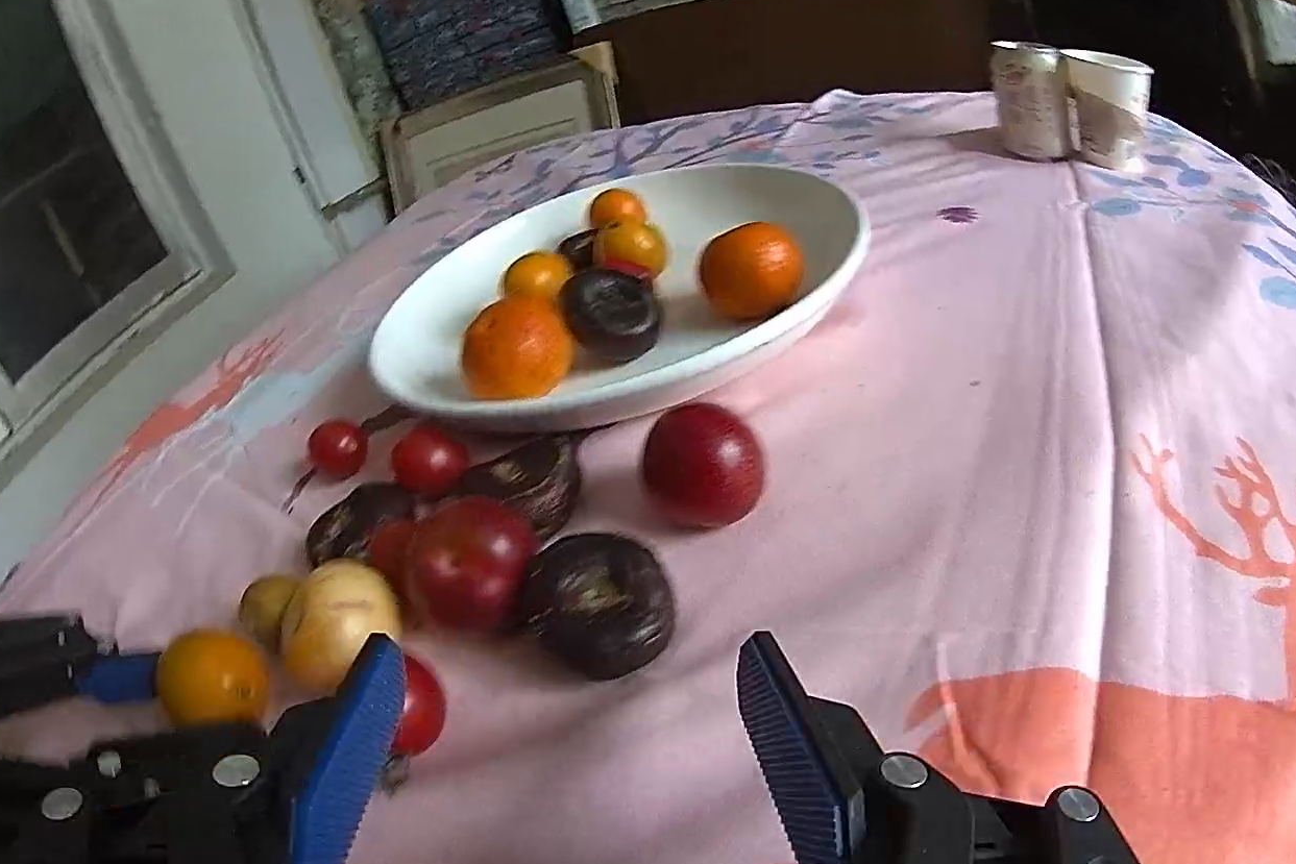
estimated width of the dark fruit near x=595, y=600	3.8 cm
the dark fruit near x=595, y=600 vs the can near x=1029, y=78 farther	The can
the red fruit near x=705, y=464 z distance from camera	18.2 cm
